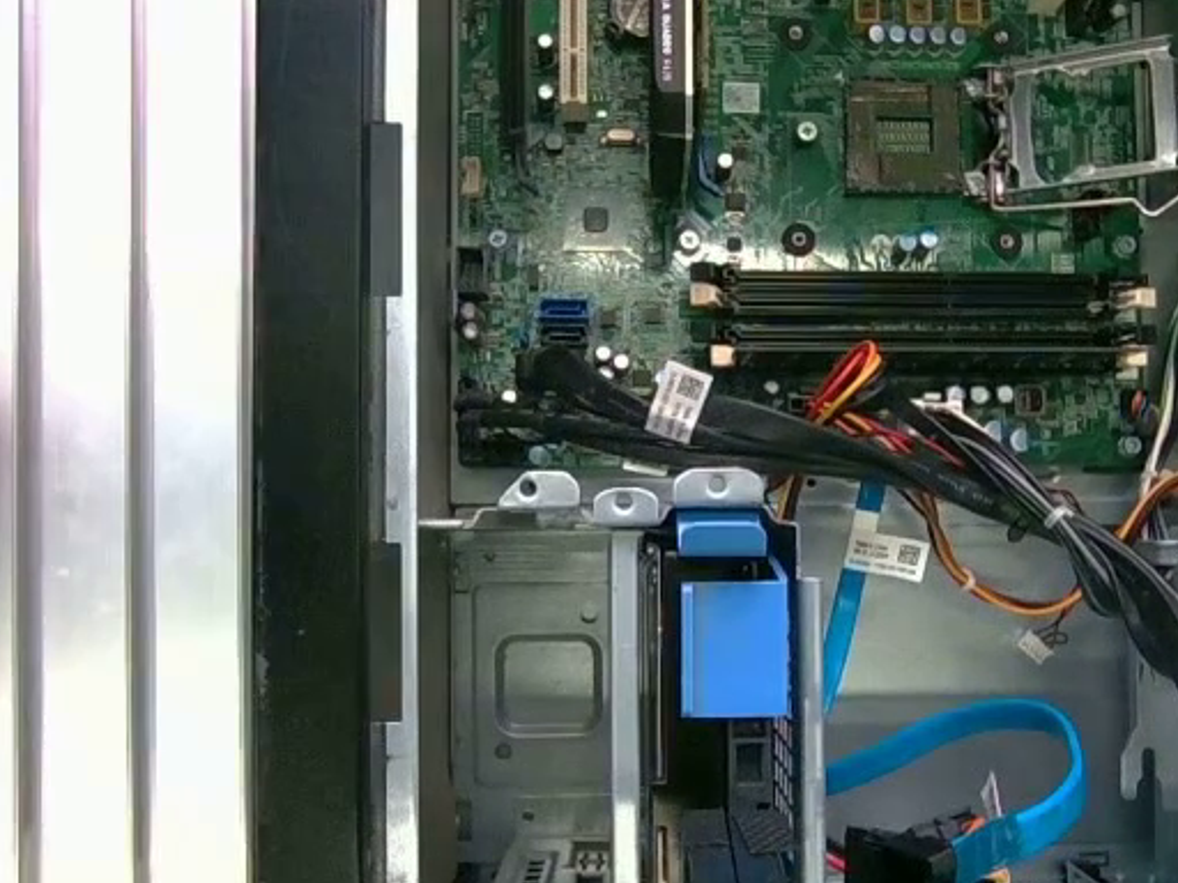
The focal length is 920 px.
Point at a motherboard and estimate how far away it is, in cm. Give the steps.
Position in the image: (730, 141)
Edges: (459, 204), (1128, 204)
Apparent size = 1128 - 459 = 669 px
Actual size ≈ 23.0 cm
Depth = focal length · actual size / apparent size = 920 · 23.0 / 669 = 31.6 cm
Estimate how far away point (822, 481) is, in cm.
32.7
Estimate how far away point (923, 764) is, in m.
0.335
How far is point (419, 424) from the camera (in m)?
0.170
